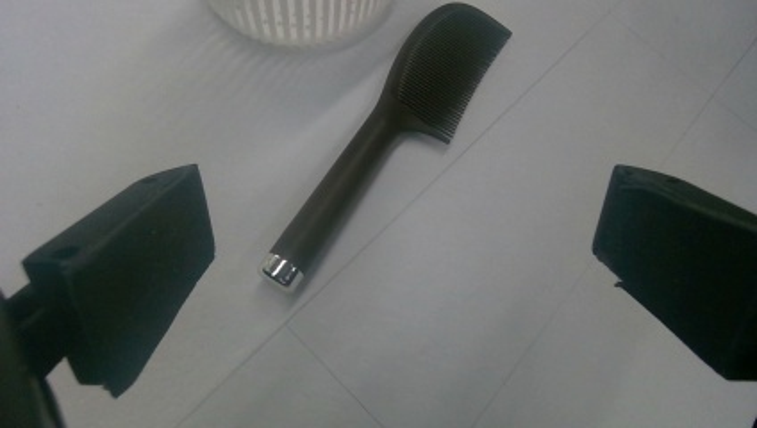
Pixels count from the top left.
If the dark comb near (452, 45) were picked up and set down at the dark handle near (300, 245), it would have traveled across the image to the left.
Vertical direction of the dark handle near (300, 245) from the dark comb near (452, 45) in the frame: down
